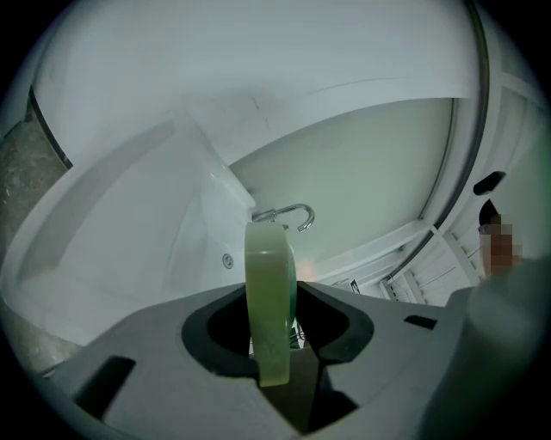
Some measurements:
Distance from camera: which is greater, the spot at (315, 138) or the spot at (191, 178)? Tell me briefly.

Farther: the spot at (315, 138)

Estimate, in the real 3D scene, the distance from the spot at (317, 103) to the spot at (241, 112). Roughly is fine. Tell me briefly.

0.24 metres

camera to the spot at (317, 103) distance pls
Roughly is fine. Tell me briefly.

Roughly 0.32 metres from the viewpoint.

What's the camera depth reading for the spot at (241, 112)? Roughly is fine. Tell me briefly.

About 0.32 metres.

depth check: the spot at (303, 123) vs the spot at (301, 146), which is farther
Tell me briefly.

The more distant is the spot at (301, 146).

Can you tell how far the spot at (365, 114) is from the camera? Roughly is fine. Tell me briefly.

The depth is 0.46 metres.

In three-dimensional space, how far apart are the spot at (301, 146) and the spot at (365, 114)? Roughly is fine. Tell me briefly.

About 0.38 metres, straight-line.

